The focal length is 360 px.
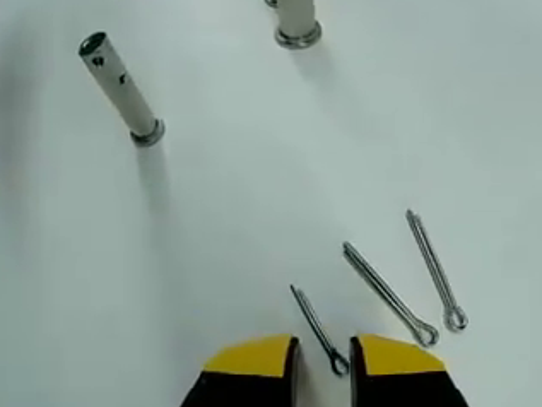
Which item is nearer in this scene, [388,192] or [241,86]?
[388,192]

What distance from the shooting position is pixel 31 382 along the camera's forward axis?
5.25 inches

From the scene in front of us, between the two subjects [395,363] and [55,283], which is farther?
[55,283]

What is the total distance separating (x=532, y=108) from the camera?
0.509ft

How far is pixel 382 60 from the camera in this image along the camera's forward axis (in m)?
0.178

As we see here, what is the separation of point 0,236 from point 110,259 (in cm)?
8.5

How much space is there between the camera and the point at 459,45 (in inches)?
6.99

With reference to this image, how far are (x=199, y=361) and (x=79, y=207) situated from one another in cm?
9.7

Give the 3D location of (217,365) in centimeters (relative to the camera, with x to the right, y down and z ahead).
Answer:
(-1.5, 4.5, 9.4)

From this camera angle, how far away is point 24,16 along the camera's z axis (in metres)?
0.265

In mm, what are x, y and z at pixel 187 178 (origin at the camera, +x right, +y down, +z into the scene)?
(-39, -11, 164)

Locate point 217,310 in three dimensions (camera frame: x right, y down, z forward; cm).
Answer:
(-2.1, 4.2, 13.9)

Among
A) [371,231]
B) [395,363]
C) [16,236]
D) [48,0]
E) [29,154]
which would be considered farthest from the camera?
[48,0]

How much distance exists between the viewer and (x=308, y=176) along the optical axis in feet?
0.513

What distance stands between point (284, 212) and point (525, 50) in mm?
184

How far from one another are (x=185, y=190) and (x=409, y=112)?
0.113 metres

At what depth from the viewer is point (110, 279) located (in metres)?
0.149

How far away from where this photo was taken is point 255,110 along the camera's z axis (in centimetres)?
17.4

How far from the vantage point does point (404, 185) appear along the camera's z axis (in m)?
0.149

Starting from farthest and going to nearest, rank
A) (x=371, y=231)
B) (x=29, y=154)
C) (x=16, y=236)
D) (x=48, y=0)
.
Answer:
(x=48, y=0)
(x=29, y=154)
(x=16, y=236)
(x=371, y=231)

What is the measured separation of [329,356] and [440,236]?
0.216 feet

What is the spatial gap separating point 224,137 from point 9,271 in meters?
0.141

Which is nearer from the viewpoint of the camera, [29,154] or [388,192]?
[388,192]
